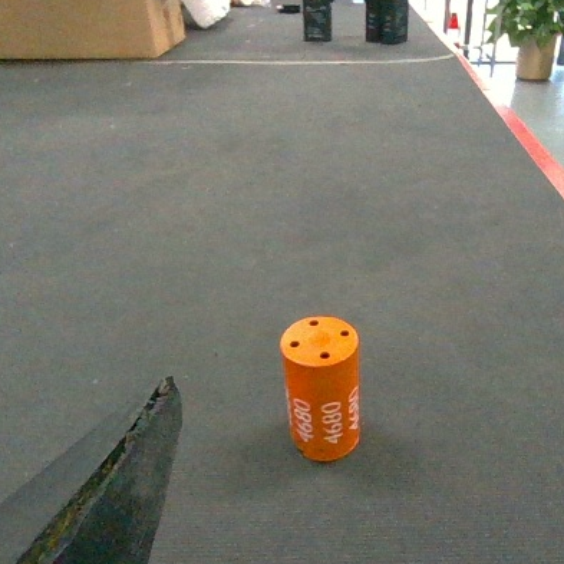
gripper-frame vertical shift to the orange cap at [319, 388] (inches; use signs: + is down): 5
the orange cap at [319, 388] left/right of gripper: left
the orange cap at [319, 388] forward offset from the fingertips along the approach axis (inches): 7
